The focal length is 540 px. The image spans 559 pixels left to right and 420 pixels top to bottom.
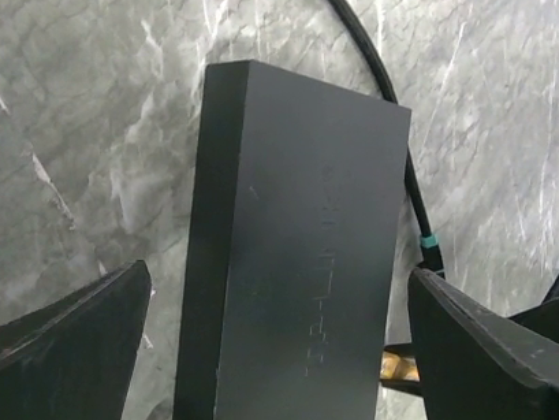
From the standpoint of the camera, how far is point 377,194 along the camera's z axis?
0.787 ft

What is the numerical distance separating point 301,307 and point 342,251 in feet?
0.103

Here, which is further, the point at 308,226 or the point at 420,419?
the point at 420,419

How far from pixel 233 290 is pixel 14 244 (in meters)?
0.070

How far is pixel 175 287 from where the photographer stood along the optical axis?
20.1 centimetres

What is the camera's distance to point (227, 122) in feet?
0.619

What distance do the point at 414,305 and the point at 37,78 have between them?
126 mm

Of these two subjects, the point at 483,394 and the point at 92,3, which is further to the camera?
the point at 92,3

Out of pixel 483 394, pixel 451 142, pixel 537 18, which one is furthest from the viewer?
pixel 537 18

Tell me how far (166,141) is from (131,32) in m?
0.038

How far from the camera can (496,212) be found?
378 mm

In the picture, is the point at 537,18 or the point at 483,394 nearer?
the point at 483,394

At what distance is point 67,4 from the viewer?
163 millimetres

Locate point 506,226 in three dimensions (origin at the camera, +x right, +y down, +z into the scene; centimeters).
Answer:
(17.0, 1.2, 39.3)

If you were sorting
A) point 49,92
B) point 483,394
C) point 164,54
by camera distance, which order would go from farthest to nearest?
1. point 164,54
2. point 49,92
3. point 483,394

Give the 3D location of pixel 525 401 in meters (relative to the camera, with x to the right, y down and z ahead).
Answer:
(0.033, 0.026, 0.070)

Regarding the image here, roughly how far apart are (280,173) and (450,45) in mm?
173

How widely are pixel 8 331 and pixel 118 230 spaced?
3.40 inches

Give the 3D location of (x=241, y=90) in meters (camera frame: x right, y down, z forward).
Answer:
(-0.013, -0.041, 0.184)

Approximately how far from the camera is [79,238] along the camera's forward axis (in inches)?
6.83

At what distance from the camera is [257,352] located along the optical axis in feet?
0.649

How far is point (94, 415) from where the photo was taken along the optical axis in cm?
11.4

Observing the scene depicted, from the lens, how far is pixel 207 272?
0.192 m
